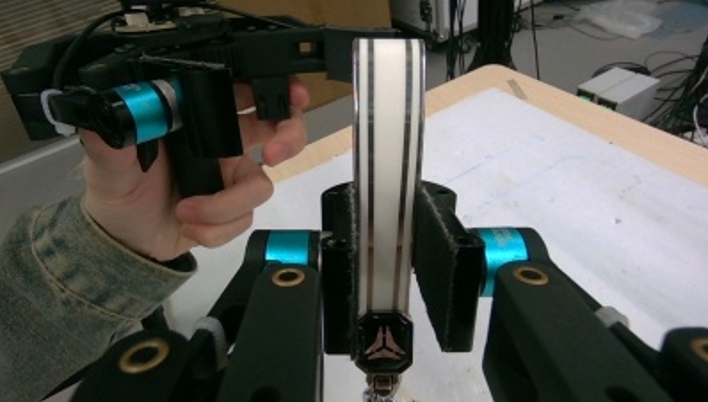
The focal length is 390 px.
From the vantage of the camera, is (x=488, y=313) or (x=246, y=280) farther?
(x=488, y=313)

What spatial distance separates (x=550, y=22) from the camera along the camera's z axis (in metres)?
2.156

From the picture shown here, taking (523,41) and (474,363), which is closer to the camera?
(474,363)

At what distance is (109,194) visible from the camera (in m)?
0.200

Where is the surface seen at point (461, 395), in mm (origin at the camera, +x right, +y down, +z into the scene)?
(77, 141, 279)

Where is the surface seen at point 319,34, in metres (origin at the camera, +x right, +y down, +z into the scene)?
(-0.017, -0.080, 0.185)

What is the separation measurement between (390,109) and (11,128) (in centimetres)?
272.4

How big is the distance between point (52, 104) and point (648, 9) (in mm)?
2615

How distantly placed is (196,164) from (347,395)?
8.08 inches

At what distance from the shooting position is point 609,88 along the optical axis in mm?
1380

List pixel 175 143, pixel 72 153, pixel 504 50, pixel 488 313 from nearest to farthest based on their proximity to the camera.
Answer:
1. pixel 175 143
2. pixel 488 313
3. pixel 504 50
4. pixel 72 153

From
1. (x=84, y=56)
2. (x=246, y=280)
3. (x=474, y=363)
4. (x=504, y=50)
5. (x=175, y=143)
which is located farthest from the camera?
(x=504, y=50)

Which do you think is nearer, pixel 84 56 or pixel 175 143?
pixel 84 56

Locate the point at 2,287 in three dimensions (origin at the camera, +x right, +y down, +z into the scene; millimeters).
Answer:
(-209, 51, 222)

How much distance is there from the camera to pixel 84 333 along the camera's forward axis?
242 mm

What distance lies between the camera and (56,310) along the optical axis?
22.8 cm

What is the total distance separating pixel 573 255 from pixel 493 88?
349mm

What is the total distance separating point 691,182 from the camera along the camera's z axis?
37.6cm

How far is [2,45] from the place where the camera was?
5.947 ft

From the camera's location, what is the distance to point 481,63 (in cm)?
137.3

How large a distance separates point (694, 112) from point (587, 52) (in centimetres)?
65.7

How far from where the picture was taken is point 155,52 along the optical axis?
6.61 inches

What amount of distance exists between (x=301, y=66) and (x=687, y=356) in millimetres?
178
